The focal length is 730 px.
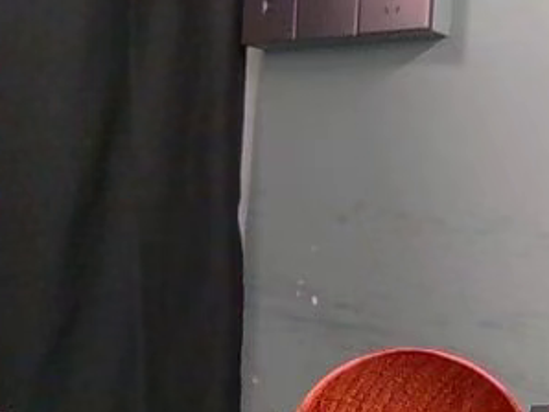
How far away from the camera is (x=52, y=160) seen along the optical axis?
807mm

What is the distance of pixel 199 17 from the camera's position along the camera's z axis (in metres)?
0.867

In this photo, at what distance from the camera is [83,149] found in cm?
82.5

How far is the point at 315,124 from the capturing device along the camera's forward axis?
0.830m

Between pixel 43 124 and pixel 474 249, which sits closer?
pixel 474 249

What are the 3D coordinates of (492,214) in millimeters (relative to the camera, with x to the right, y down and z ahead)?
(210, 8, 681)

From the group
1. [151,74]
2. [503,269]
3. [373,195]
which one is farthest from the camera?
[151,74]

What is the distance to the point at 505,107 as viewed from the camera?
67.0 centimetres

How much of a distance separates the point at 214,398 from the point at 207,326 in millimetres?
84

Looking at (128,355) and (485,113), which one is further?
(128,355)

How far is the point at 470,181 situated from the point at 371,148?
0.414ft

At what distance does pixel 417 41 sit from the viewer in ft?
2.415

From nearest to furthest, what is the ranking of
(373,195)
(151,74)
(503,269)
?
(503,269), (373,195), (151,74)

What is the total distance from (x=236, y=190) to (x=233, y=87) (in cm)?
12.4

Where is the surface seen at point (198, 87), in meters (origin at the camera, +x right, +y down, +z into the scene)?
(-0.089, -0.142, 0.871)

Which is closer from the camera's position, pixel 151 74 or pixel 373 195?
pixel 373 195

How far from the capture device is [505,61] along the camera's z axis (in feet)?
2.197

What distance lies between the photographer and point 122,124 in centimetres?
85.6

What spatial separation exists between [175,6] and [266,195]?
24.9 centimetres

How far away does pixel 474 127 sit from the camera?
2.272 ft

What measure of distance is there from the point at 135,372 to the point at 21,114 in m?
0.319

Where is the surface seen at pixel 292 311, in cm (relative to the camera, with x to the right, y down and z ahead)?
(2.2, 12.3, 86.0)

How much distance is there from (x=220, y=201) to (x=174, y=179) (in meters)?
0.060
